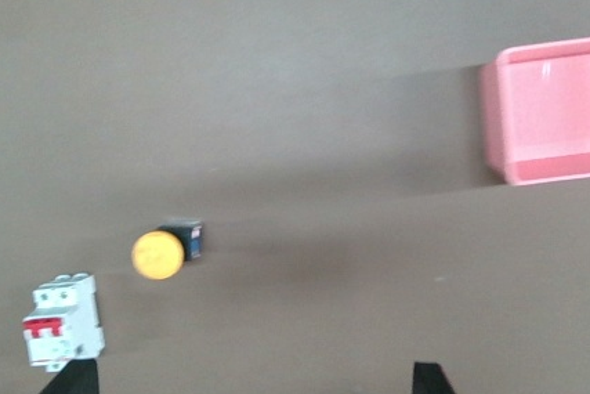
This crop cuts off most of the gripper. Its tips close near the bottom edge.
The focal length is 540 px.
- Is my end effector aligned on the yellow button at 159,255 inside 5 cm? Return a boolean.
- false
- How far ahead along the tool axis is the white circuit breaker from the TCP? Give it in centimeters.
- approx. 27 cm
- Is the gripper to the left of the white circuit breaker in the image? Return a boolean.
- false
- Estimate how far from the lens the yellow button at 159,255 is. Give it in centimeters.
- approx. 43 cm
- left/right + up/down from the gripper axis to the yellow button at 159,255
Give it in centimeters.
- left 10 cm, then down 3 cm
